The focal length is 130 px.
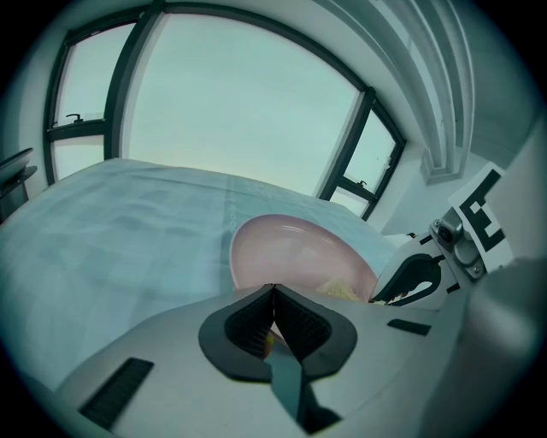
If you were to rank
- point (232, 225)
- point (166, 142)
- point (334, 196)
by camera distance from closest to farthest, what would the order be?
point (232, 225)
point (166, 142)
point (334, 196)

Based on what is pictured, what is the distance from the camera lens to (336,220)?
1.646 feet

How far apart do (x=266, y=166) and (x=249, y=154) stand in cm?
15.0

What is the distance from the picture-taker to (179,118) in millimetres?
558

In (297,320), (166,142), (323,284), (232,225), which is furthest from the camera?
(166,142)

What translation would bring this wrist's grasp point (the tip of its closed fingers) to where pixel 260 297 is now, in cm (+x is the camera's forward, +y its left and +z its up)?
(-2.4, 1.7, -0.4)

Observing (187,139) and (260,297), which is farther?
(187,139)

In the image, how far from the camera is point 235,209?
29.7 centimetres

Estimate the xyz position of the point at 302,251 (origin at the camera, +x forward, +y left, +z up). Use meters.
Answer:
(0.237, -0.055, -0.061)

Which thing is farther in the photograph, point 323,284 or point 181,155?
point 181,155

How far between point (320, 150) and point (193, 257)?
109.9 cm

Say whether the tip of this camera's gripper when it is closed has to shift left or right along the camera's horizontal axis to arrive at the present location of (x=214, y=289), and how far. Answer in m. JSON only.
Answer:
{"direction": "left", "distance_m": 0.074}

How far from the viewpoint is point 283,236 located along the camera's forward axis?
0.251 metres

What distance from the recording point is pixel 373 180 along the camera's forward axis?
1.255m

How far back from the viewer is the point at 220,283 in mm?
135

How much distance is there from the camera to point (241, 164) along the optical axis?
0.838m

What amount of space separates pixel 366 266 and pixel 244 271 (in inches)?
8.92

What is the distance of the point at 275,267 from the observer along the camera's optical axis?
0.182 meters

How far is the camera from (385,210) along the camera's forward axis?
1.278 meters

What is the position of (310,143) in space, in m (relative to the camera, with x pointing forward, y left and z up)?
(0.878, -0.286, 0.584)

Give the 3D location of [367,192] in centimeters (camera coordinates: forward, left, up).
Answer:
(127.2, -107.7, 31.8)

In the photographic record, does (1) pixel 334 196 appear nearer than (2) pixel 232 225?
No

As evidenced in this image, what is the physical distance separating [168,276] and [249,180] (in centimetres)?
51.5

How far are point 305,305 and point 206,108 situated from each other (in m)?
0.985

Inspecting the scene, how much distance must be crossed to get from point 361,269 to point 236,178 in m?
0.540

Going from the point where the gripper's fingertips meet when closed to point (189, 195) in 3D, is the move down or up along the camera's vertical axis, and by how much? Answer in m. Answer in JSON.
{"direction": "up", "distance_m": 0.112}

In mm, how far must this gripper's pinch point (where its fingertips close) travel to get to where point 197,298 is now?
91
